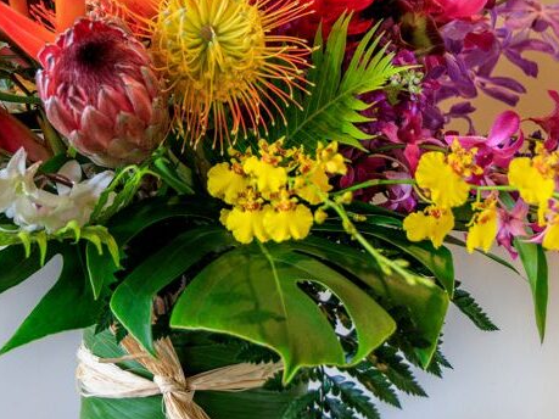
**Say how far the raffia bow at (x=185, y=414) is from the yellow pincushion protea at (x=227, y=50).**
Close to 26.3 cm.

